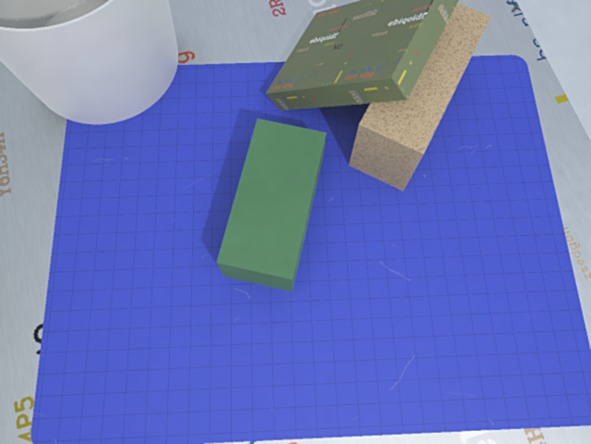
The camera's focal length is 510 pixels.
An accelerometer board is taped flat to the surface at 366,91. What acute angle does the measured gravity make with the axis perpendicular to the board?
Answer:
90 deg
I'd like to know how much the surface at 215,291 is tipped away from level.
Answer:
0 deg
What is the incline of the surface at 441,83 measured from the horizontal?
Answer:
0 deg
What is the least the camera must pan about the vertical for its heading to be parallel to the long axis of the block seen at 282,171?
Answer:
11 deg
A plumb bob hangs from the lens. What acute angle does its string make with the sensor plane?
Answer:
71 deg
